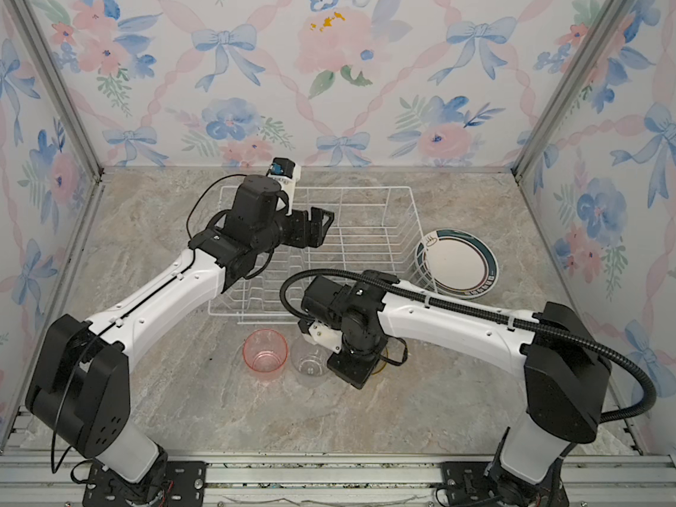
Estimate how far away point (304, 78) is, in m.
1.054
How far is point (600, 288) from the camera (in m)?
0.955
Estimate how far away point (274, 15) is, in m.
0.938
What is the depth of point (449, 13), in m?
0.931
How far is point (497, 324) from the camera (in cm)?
49.4
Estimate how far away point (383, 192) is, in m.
1.187
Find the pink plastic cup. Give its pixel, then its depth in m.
(265, 350), 0.901 m
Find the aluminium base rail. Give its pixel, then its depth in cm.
(241, 486), 76.6 cm
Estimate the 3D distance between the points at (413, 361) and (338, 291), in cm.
33.4
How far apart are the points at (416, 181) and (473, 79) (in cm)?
29.3
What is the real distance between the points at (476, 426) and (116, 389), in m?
0.682
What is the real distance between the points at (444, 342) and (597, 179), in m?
0.696
